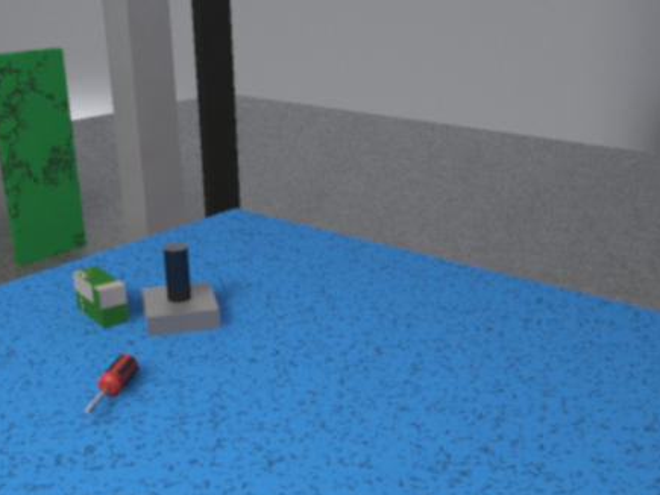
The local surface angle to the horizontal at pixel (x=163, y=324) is 89°.
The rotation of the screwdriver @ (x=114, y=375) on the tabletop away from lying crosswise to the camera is 80°.
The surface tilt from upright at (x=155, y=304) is 90°.
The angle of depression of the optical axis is 19°.
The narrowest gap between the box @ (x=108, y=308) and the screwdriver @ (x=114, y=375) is 3.6 inches.
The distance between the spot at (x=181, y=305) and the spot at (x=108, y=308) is 2.5 inches.
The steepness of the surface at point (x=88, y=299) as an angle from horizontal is 90°.
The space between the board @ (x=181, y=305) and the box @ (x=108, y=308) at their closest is 0.6 inches.
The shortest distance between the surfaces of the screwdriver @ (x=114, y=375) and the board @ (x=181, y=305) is 2.7 inches.
